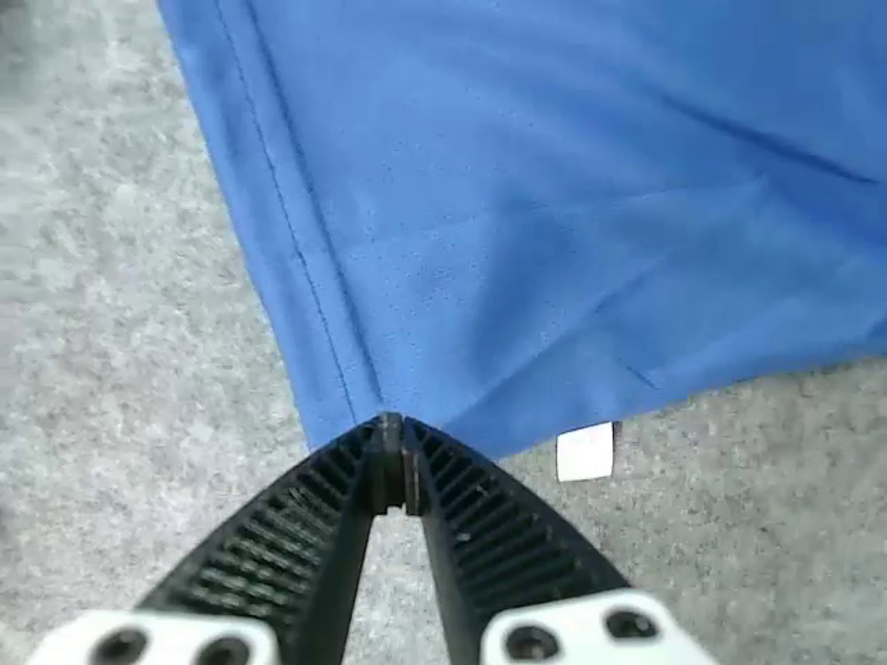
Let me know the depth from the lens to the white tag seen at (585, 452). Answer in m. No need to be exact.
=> That's 0.16 m.
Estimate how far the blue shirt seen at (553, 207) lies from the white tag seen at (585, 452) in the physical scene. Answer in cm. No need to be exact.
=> approx 6 cm
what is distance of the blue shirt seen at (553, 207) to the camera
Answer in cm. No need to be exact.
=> Close to 15 cm.
